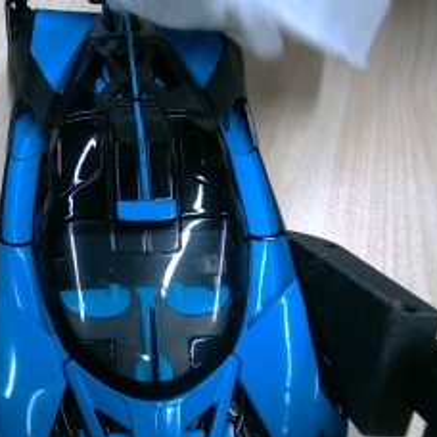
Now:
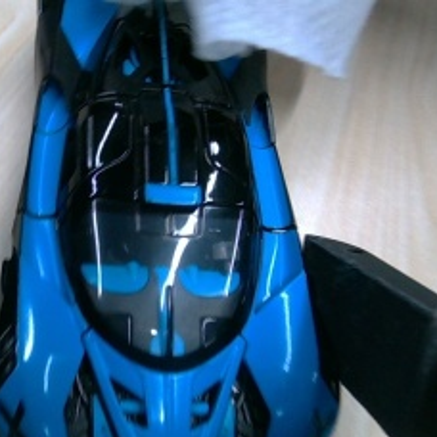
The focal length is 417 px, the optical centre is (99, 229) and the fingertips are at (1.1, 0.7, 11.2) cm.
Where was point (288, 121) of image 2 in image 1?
[281, 132]
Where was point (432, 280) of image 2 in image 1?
out of view
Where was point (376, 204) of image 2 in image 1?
[384, 211]
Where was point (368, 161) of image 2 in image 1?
[372, 167]
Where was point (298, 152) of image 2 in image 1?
[294, 164]
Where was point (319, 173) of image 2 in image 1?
[318, 184]
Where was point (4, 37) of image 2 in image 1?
out of view
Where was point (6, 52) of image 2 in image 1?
out of view
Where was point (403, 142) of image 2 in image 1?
[409, 144]
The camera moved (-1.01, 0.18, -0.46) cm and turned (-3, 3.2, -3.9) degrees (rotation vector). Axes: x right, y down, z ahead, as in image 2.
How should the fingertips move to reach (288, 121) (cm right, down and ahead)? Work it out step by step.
Same point in image 1: (281, 132)
Lens distortion: small
Without the rotation = (281, 132) rotated by (3, -3.2, 3.9) degrees = (263, 123)
Parallax in x = 263 - 288 = -25 px
Pixels from centre = 263 - 99 = 164 px
Depth = (focal length × move right - pixels from centre × move ahead) / parallax = (417 × (-1.01) - 164 × (-0.46)) / (-25) = (-421.17 - (-75.44)) / (-25) = -345.73 / (-25) = 13.8 cm
Right of the camera = (x - centre x) × depth / focal length = (288 - 99) × 13.8 / 417 = 6.3 cm
Down from the camera = (y - centre y) × depth / focal length = (121 - 229) × 13.8 / 417 = -3.6 cm
From the fingertips = (right, down, depth) - fingertips = (6.3, -3.6, 13.8) - (1.1, 0.7, 11.2) = (5.2, -4.3, 2.6) cm
Between the fingers? no
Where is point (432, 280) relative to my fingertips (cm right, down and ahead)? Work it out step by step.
Same point in image 1: out of view, so can't triangulate
Depth ≈ 11.8 cm
Right of the camera = (x - centre x) × depth / focal length = (432 - 99) × 11.8 / 417 = 9.4 cm
Down from the camera = (y - centre y) × depth / focal length = (280 - 229) × 11.8 / 417 = 1.4 cm
From the fingertips = (right, down, depth) - fingertips = (9.4, 1.4, 11.8) - (1.1, 0.7, 11.2) = (8.3, 0.7, 0.6) cm
Between the fingers? no
